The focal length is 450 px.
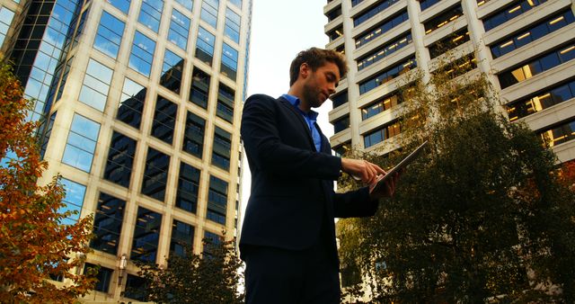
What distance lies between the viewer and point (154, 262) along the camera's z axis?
131ft

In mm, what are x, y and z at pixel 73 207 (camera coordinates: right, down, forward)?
(-17262, 4451, 36000)

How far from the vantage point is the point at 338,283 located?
2635 millimetres

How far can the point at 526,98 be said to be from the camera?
123ft

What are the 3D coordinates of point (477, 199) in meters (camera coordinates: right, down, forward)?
(7.24, 1.80, 17.03)

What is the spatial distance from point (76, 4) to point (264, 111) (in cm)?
5032

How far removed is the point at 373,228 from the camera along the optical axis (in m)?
18.7

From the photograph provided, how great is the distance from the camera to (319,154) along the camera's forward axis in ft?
8.40

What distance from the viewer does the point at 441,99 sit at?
2214 centimetres

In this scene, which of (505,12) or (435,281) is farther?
(505,12)

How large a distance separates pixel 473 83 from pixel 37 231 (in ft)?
65.0

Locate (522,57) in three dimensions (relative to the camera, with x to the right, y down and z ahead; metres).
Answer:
(20.34, -8.21, 38.69)

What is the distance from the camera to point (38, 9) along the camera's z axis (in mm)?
43844

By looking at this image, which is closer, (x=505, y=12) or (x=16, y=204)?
(x=16, y=204)

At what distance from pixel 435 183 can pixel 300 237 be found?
53.2 ft

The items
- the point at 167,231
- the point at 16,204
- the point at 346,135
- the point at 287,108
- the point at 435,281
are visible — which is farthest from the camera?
the point at 346,135

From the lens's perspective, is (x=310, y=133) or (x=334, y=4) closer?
(x=310, y=133)

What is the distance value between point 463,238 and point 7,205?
1583 centimetres

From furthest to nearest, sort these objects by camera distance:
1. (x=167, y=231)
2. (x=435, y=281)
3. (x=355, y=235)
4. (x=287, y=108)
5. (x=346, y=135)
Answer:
(x=346, y=135) > (x=167, y=231) > (x=355, y=235) > (x=435, y=281) > (x=287, y=108)

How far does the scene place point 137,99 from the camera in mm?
45188

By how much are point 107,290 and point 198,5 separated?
36.2 m

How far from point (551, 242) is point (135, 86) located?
130 ft

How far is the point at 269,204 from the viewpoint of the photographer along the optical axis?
253 centimetres
